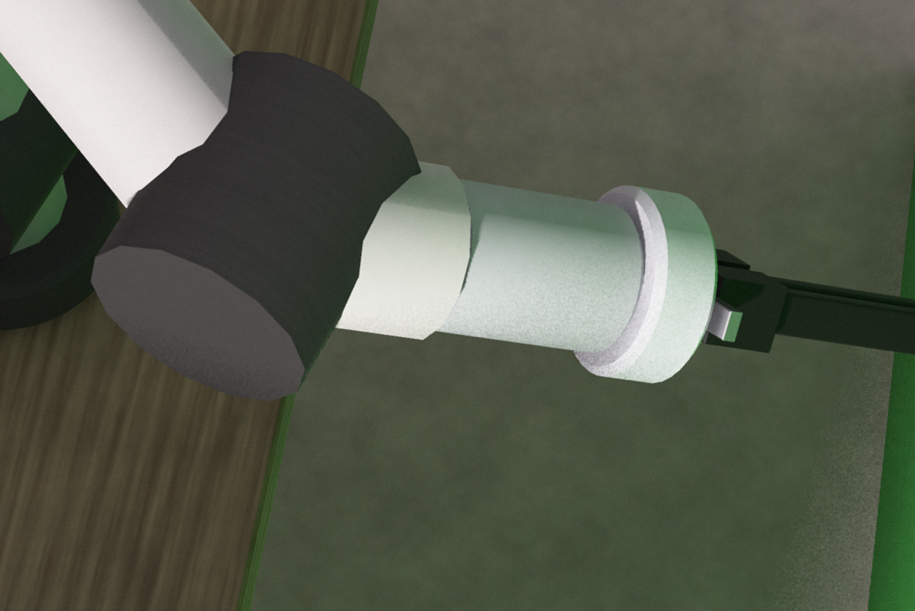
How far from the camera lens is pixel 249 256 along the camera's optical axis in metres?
1.166

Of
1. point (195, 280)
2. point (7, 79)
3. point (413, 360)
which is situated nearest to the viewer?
point (195, 280)

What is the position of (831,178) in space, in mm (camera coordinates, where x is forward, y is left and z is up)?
(2798, -310, 105)

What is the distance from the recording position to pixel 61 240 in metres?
1.632

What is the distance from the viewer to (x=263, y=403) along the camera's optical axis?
1.622 meters

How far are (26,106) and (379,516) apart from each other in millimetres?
1113

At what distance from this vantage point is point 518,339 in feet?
4.146

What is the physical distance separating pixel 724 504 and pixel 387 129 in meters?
1.464

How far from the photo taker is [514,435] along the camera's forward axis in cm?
267.2

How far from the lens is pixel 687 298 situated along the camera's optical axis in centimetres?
126.5

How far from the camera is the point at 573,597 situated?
8.515 ft

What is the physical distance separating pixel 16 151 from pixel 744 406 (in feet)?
3.992

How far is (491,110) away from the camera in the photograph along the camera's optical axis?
9.314 feet

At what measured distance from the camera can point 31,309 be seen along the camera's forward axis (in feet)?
5.349

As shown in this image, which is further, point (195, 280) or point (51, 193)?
point (51, 193)

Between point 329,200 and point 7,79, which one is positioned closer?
point 329,200

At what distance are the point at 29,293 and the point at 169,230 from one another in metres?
0.464

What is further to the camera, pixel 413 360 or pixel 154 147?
pixel 413 360

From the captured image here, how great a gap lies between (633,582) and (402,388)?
25.1 centimetres

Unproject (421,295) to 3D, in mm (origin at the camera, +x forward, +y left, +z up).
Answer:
(1220, 13, 3)

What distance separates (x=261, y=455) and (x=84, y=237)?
13.8cm

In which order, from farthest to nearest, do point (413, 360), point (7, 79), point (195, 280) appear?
point (413, 360), point (7, 79), point (195, 280)

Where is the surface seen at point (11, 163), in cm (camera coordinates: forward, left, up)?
(155.3, 20.5, 6.5)
